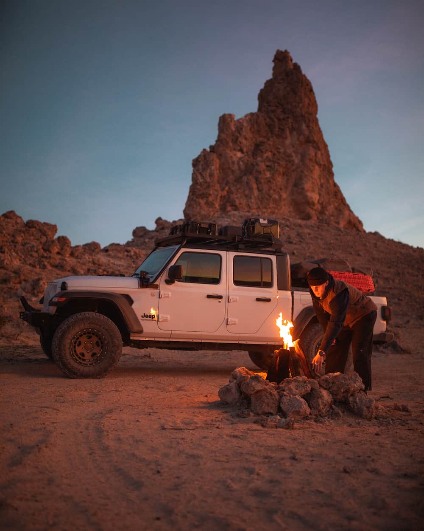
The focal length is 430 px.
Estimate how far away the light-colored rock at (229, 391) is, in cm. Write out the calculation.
Endpoints: (218, 393), (241, 393)
Actual span ~ 26.1 cm
Span in pixels = 241 - 218 = 23 px
Depth = focal length * actual span / span in pixels = 430 * 26.1 / 23 = 488.0 cm
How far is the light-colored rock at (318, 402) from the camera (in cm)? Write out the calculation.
Endpoints: (304, 399), (332, 399)
Actual span ~ 29.4 cm
Span in pixels = 332 - 304 = 28 px
Depth = focal length * actual span / span in pixels = 430 * 29.4 / 28 = 451.5 cm
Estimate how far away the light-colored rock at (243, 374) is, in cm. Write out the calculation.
Endpoints: (230, 374), (253, 374)
Actual span ~ 27.2 cm
Span in pixels = 253 - 230 = 23 px
Depth = focal length * actual span / span in pixels = 430 * 27.2 / 23 = 508.5 cm
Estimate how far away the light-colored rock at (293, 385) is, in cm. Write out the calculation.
Endpoints: (279, 384), (310, 391)
Actual span ~ 33.8 cm
Span in pixels = sqrt((310 - 279)**2 + (391 - 384)**2) = 32 px
Depth = focal length * actual span / span in pixels = 430 * 33.8 / 32 = 454.2 cm
